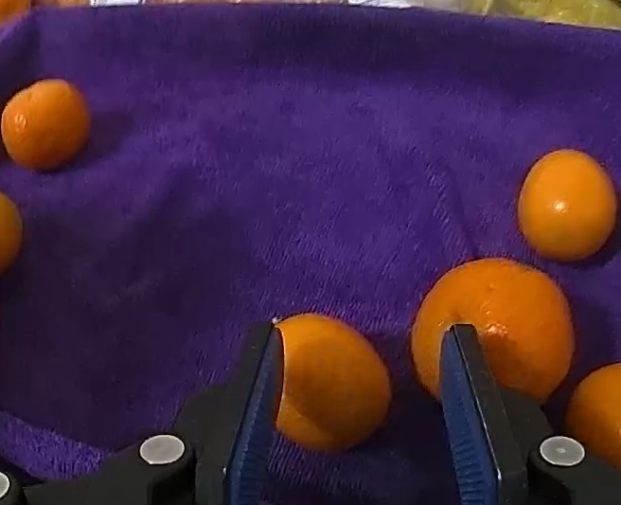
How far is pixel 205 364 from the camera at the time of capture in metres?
0.171

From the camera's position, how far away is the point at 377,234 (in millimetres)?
195

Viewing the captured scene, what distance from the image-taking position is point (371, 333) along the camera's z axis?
171mm

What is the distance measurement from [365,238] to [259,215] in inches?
1.55

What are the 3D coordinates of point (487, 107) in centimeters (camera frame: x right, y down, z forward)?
(7.3, -5.9, 22.7)

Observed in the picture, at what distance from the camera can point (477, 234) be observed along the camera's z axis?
188mm

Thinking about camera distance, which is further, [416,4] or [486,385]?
[416,4]

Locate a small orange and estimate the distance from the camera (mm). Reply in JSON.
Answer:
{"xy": [332, 382], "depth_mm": 135}

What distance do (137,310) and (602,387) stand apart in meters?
0.141

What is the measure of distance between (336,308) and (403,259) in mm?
28

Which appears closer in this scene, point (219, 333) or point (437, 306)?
point (437, 306)

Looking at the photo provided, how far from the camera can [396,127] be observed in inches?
8.94

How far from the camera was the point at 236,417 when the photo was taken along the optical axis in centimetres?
8.9

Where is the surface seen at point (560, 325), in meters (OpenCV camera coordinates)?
(0.060, 0.019, 0.130)

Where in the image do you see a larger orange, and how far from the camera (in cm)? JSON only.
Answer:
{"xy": [498, 325], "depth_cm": 13.1}

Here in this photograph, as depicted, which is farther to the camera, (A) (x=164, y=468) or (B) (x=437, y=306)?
(B) (x=437, y=306)

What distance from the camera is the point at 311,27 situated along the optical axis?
241 millimetres

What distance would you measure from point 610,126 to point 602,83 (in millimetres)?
18

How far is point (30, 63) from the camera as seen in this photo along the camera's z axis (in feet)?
0.889
